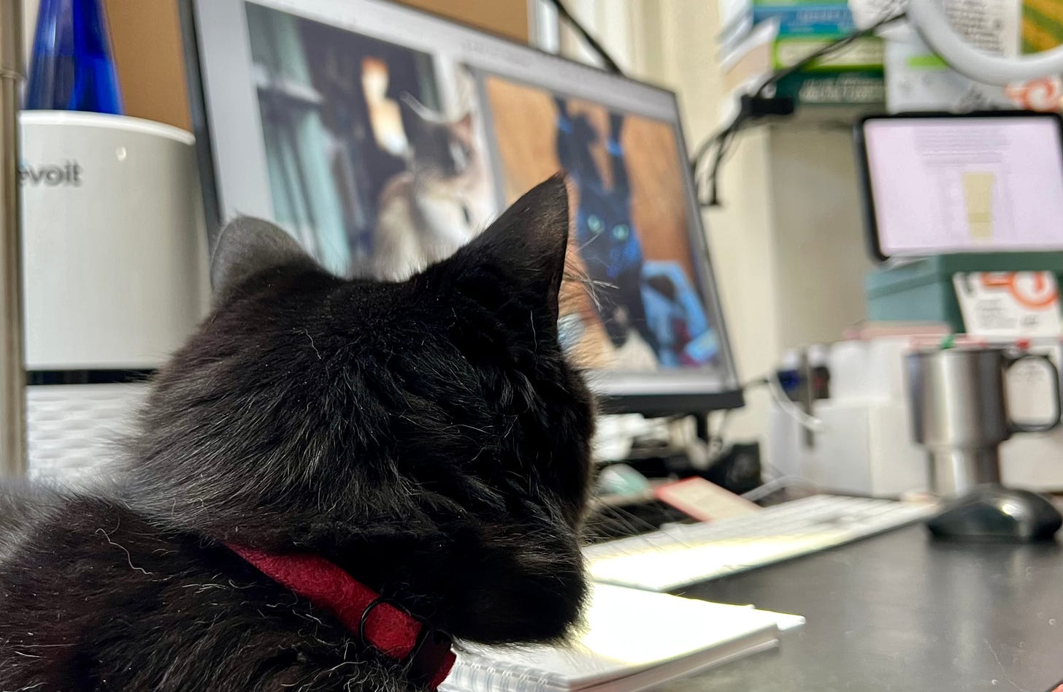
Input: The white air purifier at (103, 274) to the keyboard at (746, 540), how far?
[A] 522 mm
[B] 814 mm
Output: [A]
